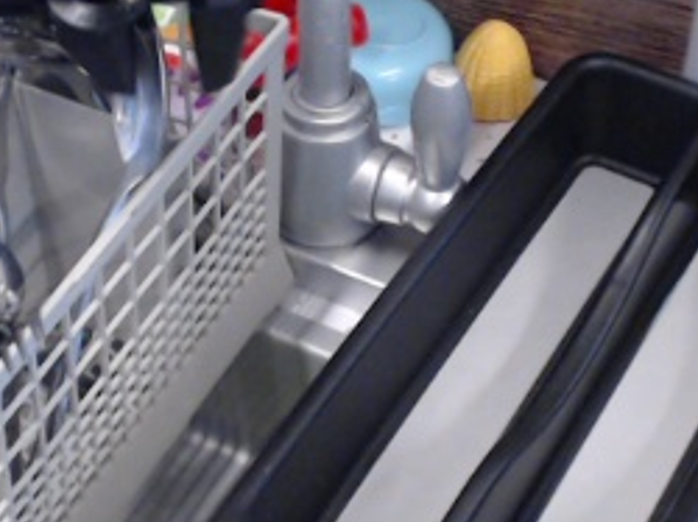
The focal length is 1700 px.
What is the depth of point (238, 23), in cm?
47.5
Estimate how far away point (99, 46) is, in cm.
49.4
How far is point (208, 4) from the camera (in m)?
0.469
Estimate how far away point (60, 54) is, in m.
0.482
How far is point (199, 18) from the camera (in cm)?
47.1
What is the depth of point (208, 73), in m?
0.501
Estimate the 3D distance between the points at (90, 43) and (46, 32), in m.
0.014
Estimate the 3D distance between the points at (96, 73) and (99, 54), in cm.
0.7
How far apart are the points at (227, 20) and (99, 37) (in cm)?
4.5
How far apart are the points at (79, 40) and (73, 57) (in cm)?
0.9
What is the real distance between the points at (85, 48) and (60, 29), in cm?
1.2
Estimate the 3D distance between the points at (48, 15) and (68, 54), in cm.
1.9
